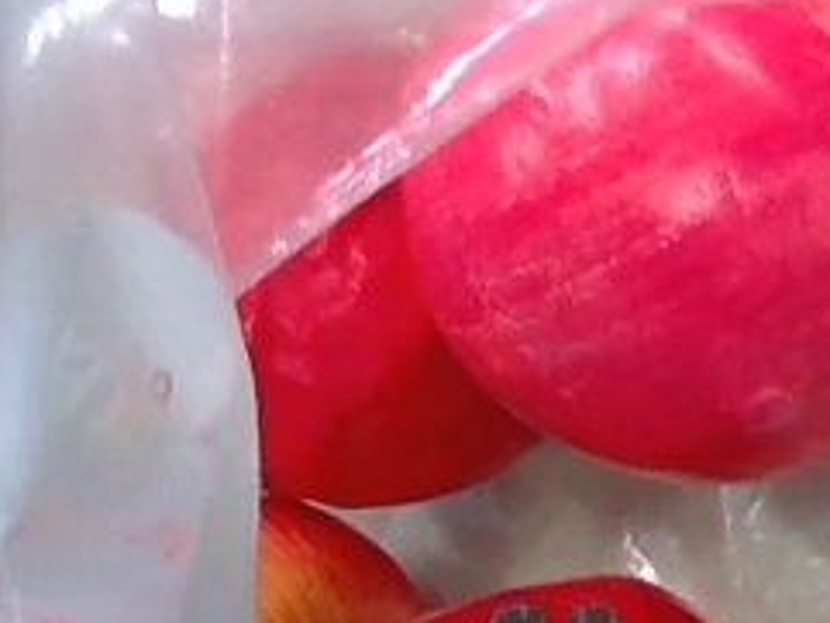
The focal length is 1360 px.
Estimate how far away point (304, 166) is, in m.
0.183
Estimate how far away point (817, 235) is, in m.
0.147
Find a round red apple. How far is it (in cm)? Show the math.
Position in the image: (724, 249)
Edges: (723, 6), (765, 472)
Span in the image = sqrt((765 - 723)^2 + (472 - 6)^2) = 468 px
Real span ≈ 5.4 cm
Distance = focal length * real span / span in the image = 1360 * 5.4 / 468 = 15.7 cm
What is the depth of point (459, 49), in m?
0.165
